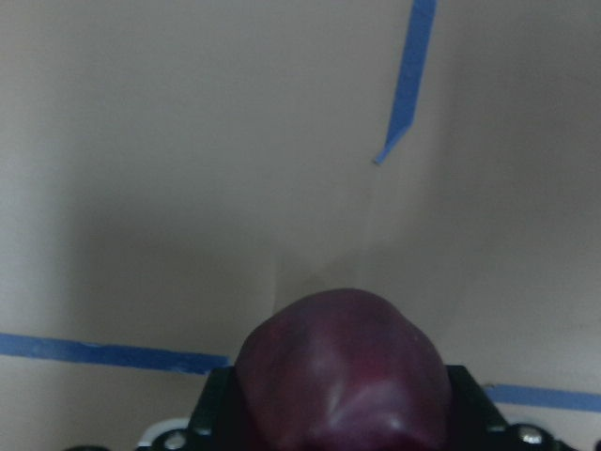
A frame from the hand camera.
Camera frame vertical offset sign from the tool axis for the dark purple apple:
up
